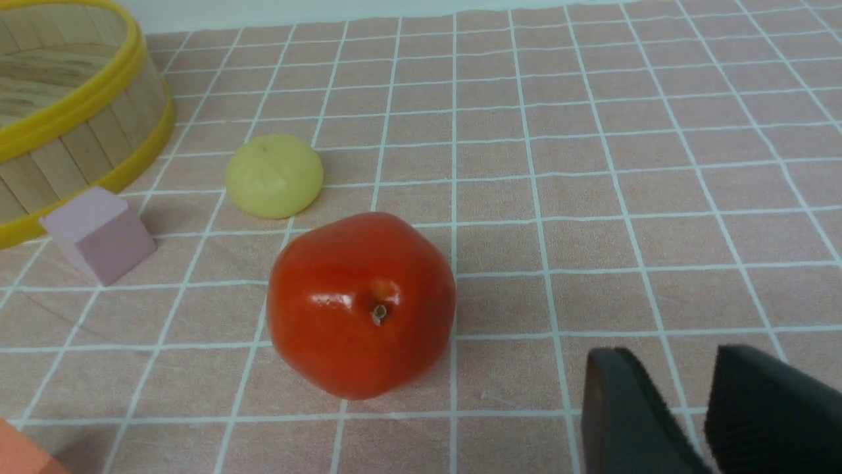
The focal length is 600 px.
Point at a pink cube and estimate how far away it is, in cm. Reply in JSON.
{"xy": [99, 233], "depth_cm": 31.0}
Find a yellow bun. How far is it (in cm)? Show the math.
Position in the image: (274, 176)
Opposite edges: (225, 176), (323, 176)
Apparent size = 323 - 225 = 98 px
Actual size ~ 5.5 cm
Distance = focal length * actual size / apparent size = 600 * 5.5 / 98 = 33.7 cm
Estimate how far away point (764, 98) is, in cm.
40.8
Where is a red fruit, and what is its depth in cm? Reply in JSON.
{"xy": [362, 305], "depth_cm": 21.7}
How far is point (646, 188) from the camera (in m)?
0.353
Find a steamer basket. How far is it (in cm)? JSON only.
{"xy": [82, 108], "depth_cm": 35.0}
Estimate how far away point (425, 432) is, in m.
0.255
